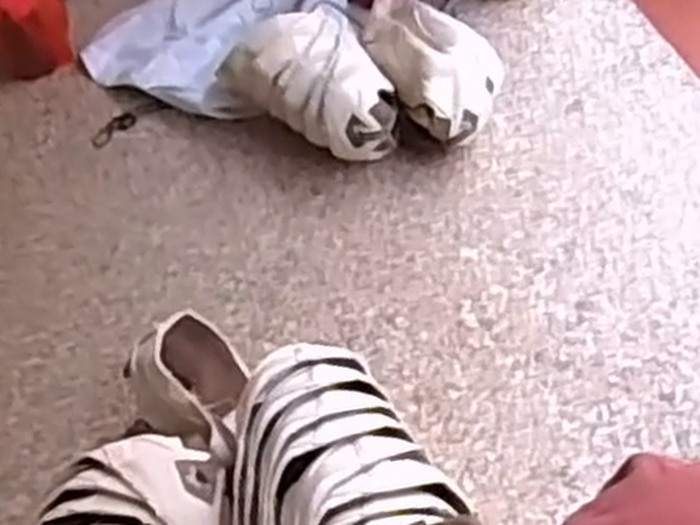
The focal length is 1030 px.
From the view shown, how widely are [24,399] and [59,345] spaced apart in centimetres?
7.3

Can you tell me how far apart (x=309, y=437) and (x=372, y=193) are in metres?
0.449

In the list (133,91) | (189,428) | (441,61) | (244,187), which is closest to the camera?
(189,428)

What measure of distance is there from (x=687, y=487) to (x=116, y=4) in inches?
58.34

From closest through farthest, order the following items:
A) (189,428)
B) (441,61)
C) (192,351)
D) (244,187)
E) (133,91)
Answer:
(189,428)
(192,351)
(441,61)
(244,187)
(133,91)

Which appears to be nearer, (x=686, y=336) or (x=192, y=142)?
(x=686, y=336)

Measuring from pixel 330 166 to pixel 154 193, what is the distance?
22.9 cm

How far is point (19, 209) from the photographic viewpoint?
54.59 inches

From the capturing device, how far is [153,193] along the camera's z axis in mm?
1340

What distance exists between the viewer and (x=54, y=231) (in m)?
1.340

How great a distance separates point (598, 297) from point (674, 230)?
4.78 inches

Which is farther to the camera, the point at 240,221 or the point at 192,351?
the point at 240,221

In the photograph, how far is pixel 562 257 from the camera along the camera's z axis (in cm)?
111.1

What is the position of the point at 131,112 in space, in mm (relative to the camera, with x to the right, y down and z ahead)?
(-300, -209, 1463)

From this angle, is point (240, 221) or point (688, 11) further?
point (688, 11)

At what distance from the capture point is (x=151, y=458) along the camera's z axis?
89.7 centimetres

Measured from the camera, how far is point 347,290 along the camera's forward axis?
1155 millimetres

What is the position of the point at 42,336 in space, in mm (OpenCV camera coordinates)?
(-345, 84, 1196)

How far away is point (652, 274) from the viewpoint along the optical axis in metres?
1.069

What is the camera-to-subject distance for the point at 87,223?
52.43 inches

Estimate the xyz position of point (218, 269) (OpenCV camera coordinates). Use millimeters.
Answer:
(-152, 9, 1229)

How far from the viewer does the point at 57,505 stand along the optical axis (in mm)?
892

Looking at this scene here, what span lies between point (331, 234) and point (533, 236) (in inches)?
9.45
